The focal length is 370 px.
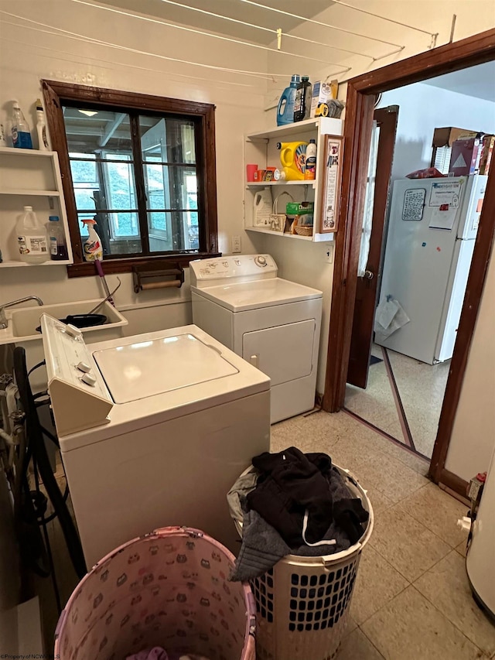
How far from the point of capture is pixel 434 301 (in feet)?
11.4

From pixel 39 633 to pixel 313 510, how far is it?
0.99 m

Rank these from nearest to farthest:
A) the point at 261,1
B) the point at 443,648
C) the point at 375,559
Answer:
the point at 443,648
the point at 375,559
the point at 261,1

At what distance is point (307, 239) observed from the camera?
7.72 ft

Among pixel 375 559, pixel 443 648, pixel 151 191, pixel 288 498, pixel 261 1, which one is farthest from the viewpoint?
pixel 151 191

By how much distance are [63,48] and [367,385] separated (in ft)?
10.3

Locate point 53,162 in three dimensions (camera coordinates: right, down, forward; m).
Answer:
(-1.12, -0.97, 2.13)

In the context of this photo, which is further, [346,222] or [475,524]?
[346,222]

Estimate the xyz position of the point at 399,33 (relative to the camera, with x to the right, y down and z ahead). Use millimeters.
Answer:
(767, -1495, 1854)

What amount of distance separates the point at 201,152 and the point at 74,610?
270cm

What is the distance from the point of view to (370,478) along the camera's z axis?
211 centimetres

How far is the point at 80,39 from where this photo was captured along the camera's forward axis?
2104 millimetres

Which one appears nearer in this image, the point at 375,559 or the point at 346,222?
the point at 375,559

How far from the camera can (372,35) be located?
78.6 inches

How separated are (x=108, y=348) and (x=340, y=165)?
1736 millimetres

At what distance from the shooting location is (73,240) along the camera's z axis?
235 centimetres

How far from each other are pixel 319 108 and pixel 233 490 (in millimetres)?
2135

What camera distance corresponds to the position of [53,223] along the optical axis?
226cm

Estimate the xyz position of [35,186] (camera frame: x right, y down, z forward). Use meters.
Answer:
(-1.26, -0.85, 2.19)

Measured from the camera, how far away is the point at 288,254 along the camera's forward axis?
290 cm

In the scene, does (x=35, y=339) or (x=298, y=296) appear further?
(x=298, y=296)

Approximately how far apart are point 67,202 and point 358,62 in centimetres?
191

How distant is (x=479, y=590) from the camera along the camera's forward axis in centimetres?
142
